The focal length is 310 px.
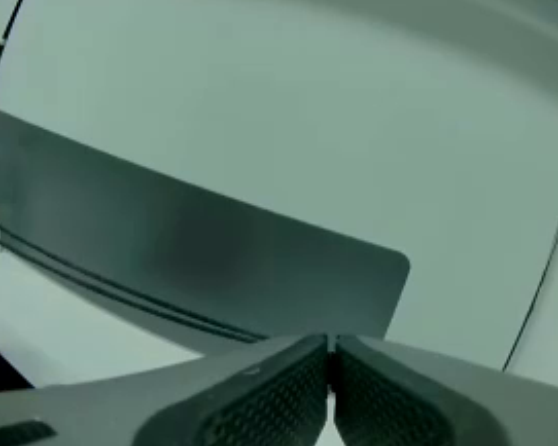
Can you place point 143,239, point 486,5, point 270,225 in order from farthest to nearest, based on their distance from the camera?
1. point 486,5
2. point 143,239
3. point 270,225

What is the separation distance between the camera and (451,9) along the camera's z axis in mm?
539

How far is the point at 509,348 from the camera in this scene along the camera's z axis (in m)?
0.62

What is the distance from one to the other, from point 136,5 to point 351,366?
0.93 meters

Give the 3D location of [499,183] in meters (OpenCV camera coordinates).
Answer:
(0.481, -0.078, 0.574)

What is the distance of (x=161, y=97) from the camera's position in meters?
0.70

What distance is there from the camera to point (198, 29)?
2.168 feet

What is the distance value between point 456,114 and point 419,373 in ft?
2.17

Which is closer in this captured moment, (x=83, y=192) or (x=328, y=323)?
(x=328, y=323)

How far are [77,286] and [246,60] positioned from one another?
554mm

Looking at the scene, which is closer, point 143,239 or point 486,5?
point 143,239

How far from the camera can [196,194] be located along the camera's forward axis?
422 millimetres

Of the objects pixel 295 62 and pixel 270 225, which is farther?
pixel 295 62

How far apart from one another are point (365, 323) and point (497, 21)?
72.7 centimetres

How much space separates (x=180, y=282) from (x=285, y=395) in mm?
385

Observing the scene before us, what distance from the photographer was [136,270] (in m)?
0.46

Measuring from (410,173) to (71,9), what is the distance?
3.406ft

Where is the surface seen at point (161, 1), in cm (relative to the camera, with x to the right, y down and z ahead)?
(-32.0, -54.5, 67.1)

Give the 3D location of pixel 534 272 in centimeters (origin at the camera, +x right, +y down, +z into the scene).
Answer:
(58.8, 13.4, 58.2)

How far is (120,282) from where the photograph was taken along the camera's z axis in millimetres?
468

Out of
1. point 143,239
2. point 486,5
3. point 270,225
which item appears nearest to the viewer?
point 270,225

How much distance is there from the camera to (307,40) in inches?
24.23

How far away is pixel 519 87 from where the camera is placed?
532mm
